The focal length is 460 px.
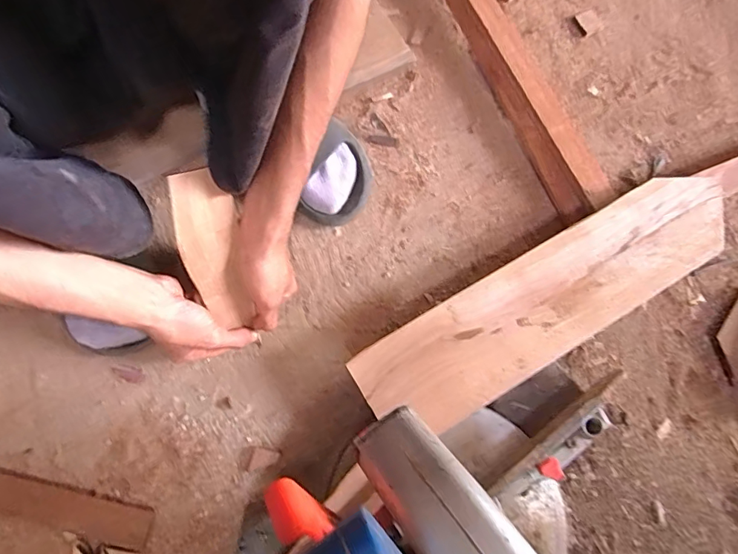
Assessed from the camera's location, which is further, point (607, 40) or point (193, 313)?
point (607, 40)

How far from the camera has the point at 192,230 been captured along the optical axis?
1.399 ft

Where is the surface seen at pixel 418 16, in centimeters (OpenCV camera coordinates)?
(7.3, -38.4, 68.2)

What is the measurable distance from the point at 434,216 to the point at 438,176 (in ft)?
0.185

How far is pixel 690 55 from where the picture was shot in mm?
667

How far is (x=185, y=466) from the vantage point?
1.572 feet

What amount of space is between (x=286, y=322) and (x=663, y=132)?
21.96 inches

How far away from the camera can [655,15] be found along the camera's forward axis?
697 mm

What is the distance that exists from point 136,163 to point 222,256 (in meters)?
0.227

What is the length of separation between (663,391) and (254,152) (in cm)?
49.9

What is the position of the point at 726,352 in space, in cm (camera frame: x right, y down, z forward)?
(40.3, 8.5, 52.0)

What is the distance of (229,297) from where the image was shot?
47.5cm

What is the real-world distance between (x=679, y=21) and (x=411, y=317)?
613 millimetres

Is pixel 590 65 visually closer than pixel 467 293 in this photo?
No

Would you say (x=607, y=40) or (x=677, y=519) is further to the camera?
(x=607, y=40)

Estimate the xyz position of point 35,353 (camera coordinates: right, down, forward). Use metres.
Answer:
(-0.378, 0.087, 0.513)

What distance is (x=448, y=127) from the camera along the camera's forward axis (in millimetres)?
620

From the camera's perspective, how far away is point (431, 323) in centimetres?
48.3

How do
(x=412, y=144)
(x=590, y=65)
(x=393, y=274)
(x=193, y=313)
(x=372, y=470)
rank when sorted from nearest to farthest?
1. (x=372, y=470)
2. (x=193, y=313)
3. (x=393, y=274)
4. (x=412, y=144)
5. (x=590, y=65)

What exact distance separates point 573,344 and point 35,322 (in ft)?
1.947

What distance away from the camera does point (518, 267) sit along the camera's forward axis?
505mm

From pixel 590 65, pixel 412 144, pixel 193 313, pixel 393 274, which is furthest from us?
pixel 590 65

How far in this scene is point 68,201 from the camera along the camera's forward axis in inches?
12.79
